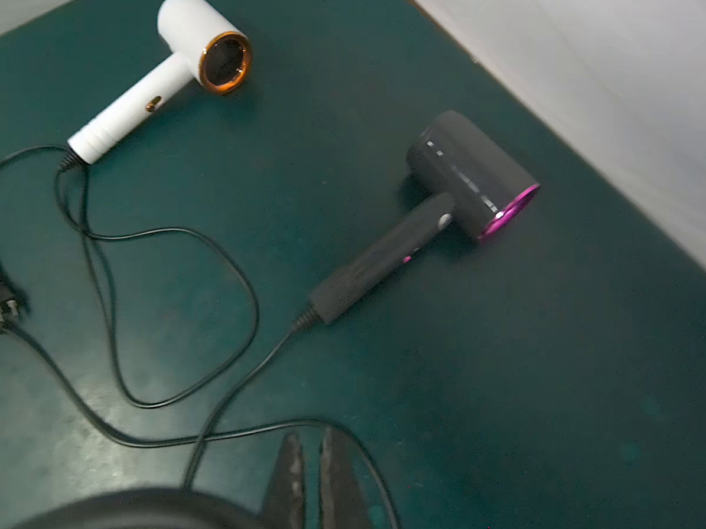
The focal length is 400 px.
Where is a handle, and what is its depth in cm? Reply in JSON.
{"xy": [333, 296], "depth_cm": 37.8}
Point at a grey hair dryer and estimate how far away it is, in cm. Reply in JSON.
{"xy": [482, 188], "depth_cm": 37.9}
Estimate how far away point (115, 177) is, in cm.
48.4
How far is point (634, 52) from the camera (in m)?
0.383
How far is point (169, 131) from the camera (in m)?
0.509
